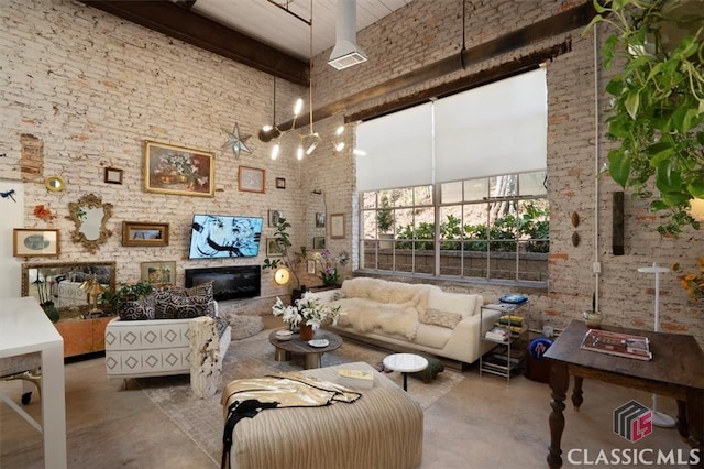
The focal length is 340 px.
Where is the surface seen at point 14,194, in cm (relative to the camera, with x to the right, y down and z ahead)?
(-440, -52, 447)

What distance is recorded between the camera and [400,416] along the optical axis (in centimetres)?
234

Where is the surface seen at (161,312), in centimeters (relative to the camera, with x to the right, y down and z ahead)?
(-210, 85, 378)

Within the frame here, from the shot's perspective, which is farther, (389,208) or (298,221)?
(298,221)

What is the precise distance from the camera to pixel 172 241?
5.91 m

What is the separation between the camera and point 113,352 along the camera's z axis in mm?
3479

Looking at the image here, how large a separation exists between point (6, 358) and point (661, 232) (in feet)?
16.6

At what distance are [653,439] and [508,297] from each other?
1.84 m

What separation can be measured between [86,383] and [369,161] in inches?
209

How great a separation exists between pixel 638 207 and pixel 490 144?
1.94 metres

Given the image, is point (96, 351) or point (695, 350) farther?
point (96, 351)

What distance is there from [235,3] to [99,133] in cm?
300

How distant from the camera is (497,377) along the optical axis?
3.91 m

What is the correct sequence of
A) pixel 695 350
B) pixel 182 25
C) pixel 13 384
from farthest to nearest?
pixel 182 25
pixel 13 384
pixel 695 350

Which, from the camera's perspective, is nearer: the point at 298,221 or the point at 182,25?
the point at 182,25

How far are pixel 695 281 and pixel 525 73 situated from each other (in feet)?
10.3

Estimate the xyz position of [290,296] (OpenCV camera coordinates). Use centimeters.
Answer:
(-134, 137, 753)

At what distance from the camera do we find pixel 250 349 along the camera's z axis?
483cm

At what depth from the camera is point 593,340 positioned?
8.21 feet

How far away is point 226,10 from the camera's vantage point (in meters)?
5.82

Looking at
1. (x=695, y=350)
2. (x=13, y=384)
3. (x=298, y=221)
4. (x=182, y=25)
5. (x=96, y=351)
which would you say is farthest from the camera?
(x=298, y=221)

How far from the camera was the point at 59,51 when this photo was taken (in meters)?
4.84

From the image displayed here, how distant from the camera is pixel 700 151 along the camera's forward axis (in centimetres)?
56
